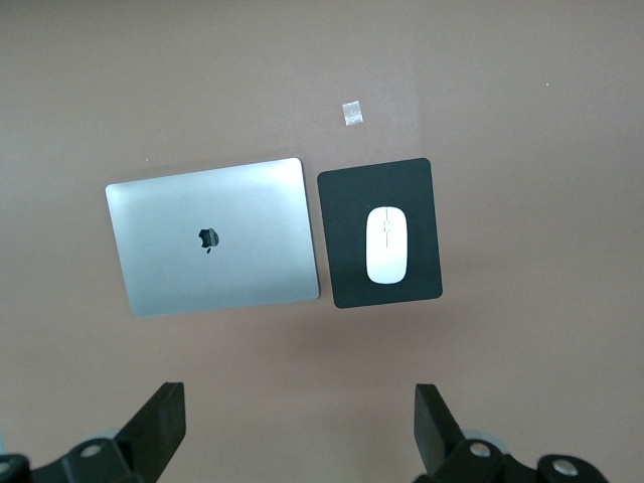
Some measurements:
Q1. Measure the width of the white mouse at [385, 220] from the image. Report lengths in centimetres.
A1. 5.9 centimetres

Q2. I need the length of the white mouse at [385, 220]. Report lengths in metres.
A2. 0.114 metres

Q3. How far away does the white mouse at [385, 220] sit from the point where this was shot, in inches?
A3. 22.3 inches

